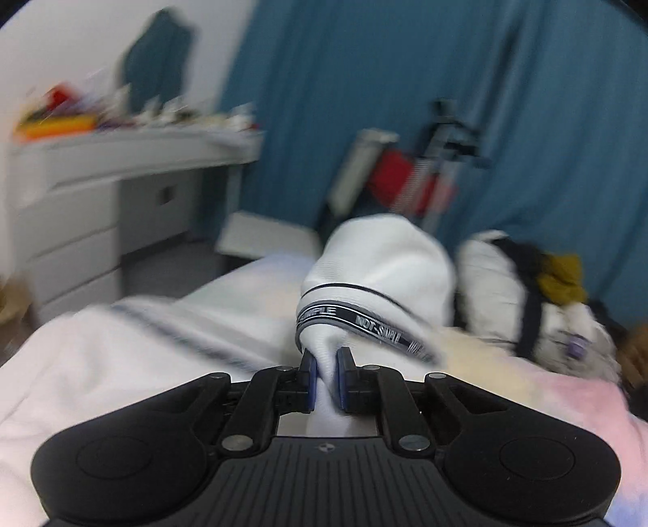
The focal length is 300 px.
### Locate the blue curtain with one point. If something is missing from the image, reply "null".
(x=405, y=81)

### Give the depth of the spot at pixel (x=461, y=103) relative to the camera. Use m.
1.16

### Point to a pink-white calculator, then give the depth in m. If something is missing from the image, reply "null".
null

